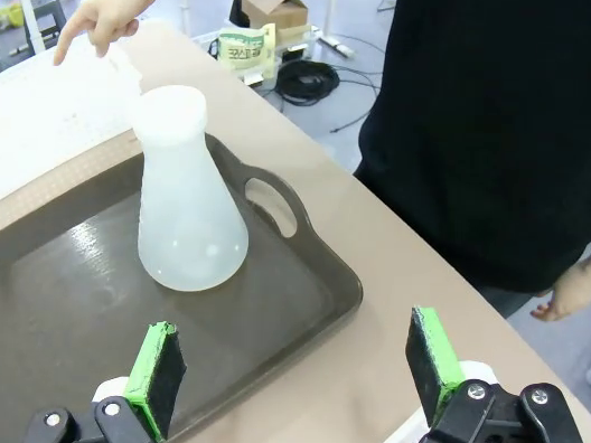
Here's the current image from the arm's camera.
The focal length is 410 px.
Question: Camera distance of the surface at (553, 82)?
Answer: 29.1 cm

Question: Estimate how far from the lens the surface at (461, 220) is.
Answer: 44.8 cm

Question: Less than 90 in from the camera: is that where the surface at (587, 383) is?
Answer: Yep

